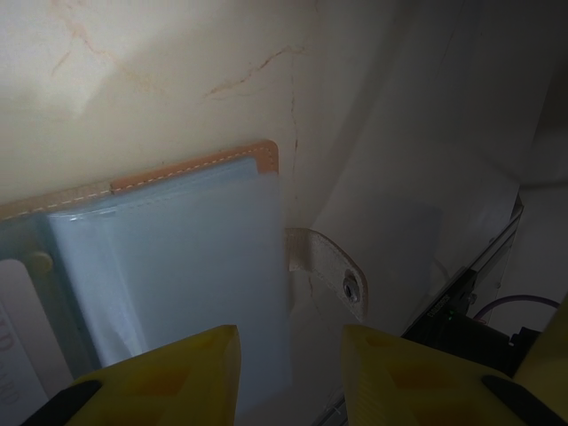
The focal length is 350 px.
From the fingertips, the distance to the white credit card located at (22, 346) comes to 2.5 in.
